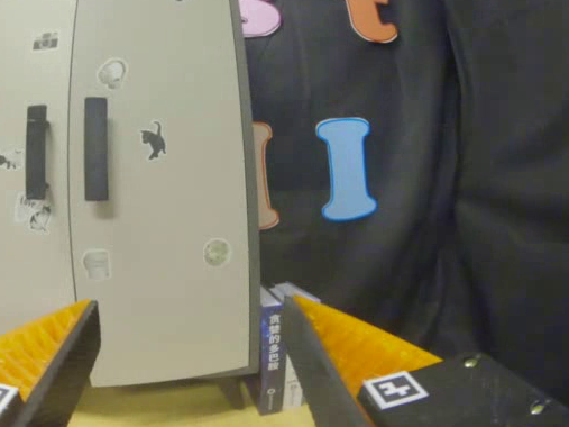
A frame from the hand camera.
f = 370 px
(1) From the camera's point of view, is the spot at (313, 260) more than 0.66 meters away? Answer yes or no.
Solution: Yes.
(2) From the camera's point of view, is the book at (277, 359) more than 0.3 meters away? Answer yes or no.
Solution: Yes.
(3) From the camera's point of view, is the cabinet at (95, 156) more than 0.2 meters away? Answer yes or no.
Solution: Yes.
(4) From the camera's point of view, is the spot at (90, 61) more than 0.6 meters away? Answer yes or no.
Solution: No.
(5) From the camera's point of view, is the spot at (79, 244) more than 0.22 meters away? Answer yes or no.
Solution: Yes.
